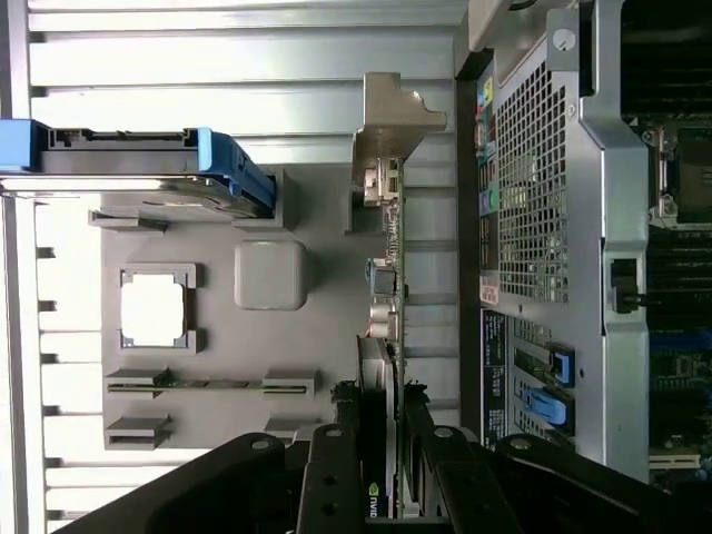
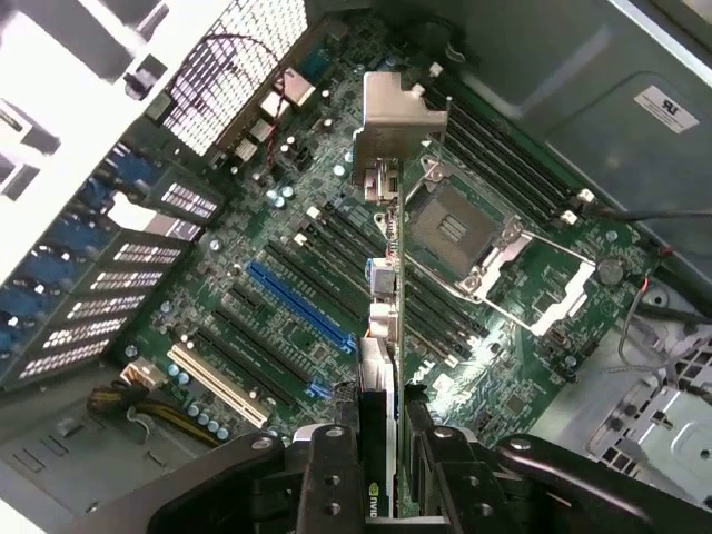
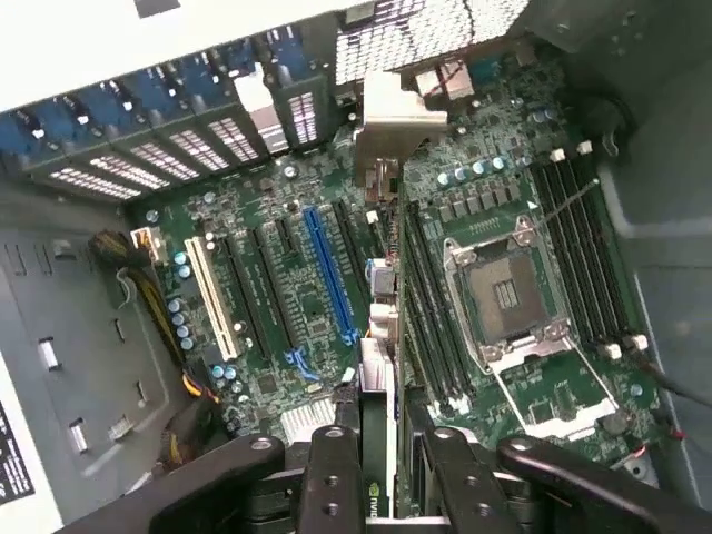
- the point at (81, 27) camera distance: 154 millimetres
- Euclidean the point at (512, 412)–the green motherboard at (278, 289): 191 millimetres
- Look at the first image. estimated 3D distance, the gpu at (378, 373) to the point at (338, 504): 70 millimetres
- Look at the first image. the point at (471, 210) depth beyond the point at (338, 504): 232 millimetres
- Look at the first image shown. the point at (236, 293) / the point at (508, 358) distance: 209 millimetres
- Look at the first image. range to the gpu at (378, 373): 144 millimetres
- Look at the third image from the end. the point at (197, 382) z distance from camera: 312 millimetres
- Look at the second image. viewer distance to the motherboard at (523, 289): 331 millimetres
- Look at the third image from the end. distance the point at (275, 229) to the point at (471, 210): 137 millimetres
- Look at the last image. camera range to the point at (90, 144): 196 millimetres
